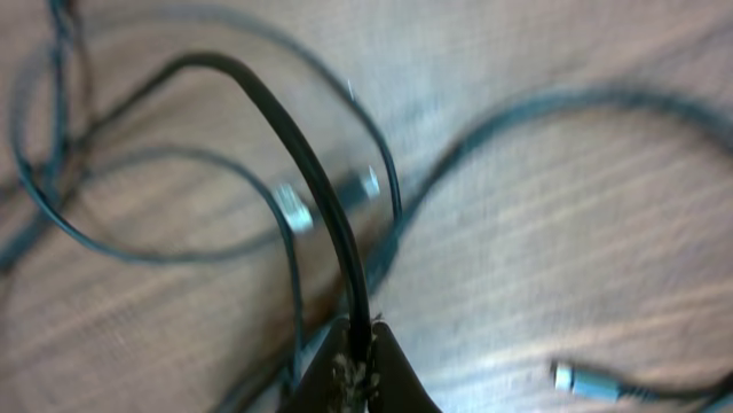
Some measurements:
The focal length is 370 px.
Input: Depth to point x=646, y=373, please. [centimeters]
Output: 17.4 centimeters
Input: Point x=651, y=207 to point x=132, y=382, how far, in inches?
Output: 10.1 inches
